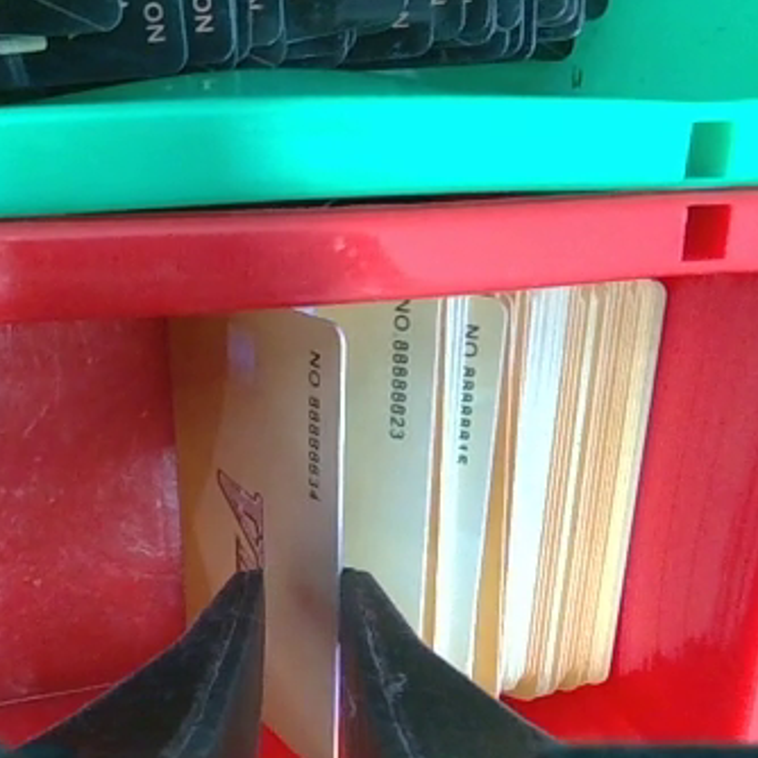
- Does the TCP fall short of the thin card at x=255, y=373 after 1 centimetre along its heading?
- Yes.
